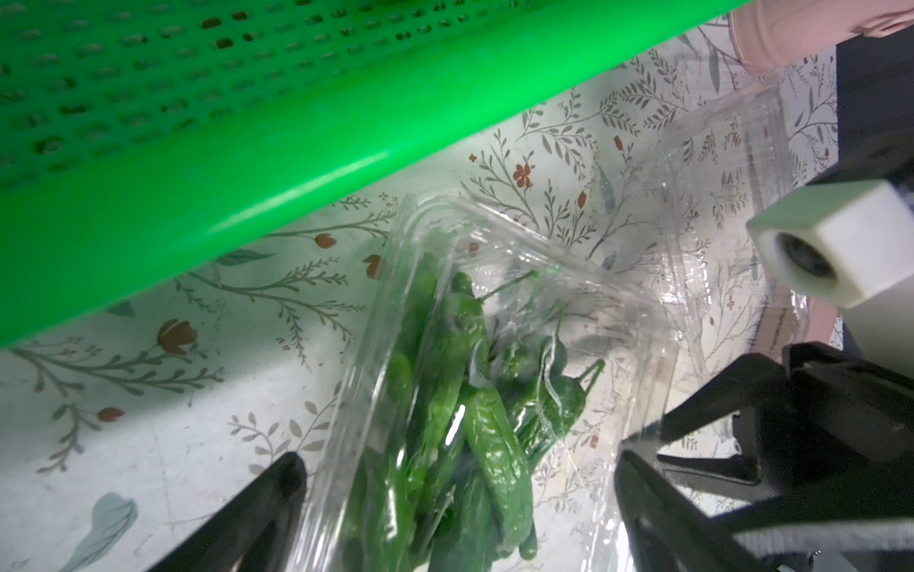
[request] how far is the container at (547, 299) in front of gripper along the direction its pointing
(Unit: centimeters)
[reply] 10.7 centimeters.
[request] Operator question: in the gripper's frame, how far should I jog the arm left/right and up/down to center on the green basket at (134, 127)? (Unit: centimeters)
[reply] Left by 10.8 centimeters, up by 8.4 centimeters.
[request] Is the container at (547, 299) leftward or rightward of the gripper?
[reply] Right.
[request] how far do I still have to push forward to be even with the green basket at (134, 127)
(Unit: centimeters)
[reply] 5.6 centimeters.
